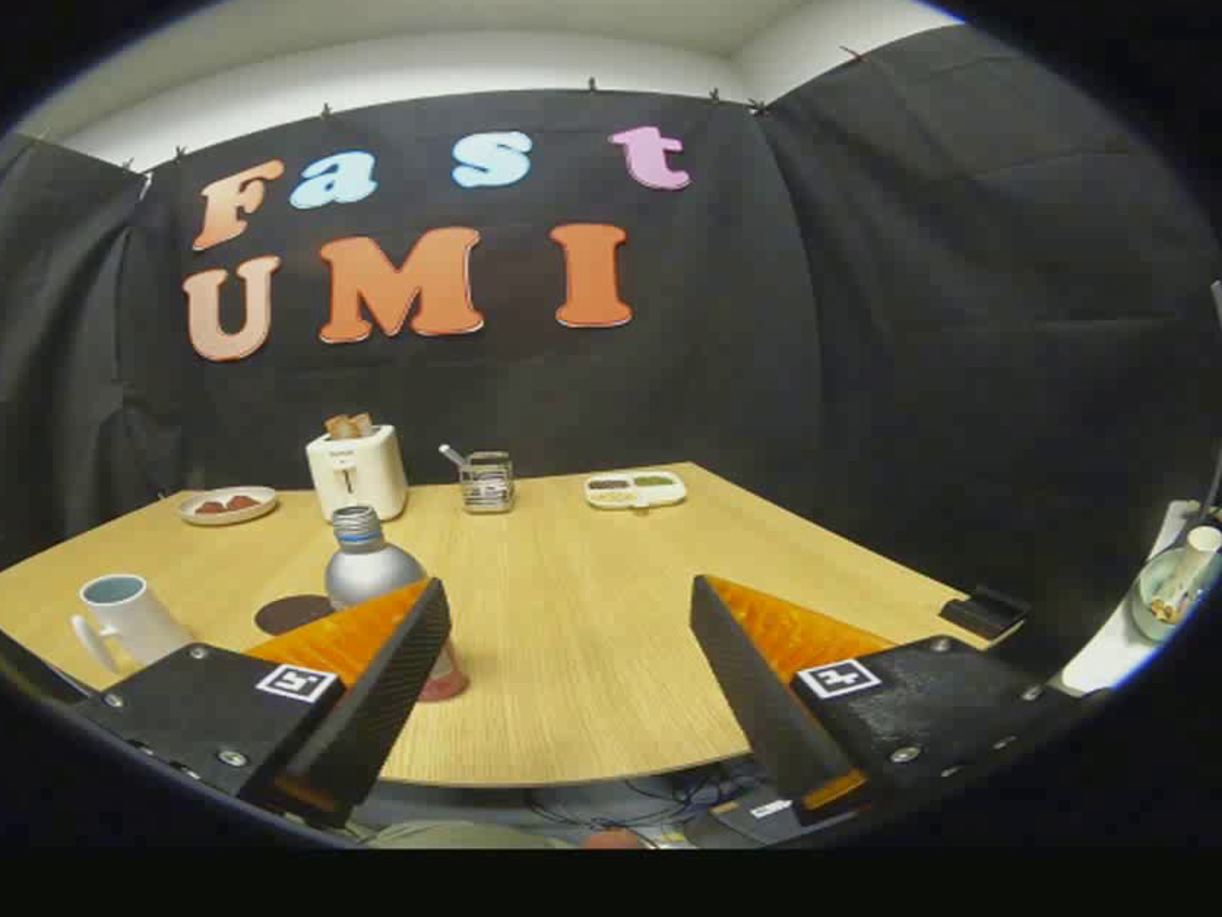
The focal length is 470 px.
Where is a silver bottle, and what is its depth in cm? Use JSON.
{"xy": [369, 562], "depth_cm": 24.9}
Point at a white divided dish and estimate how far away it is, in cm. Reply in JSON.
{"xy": [636, 487], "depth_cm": 79.6}
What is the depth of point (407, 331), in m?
0.94
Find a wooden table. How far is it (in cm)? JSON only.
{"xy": [573, 636], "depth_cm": 38.4}
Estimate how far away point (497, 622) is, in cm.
42.0
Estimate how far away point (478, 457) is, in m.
0.81
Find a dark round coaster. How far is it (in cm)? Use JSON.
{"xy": [291, 612], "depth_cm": 42.4}
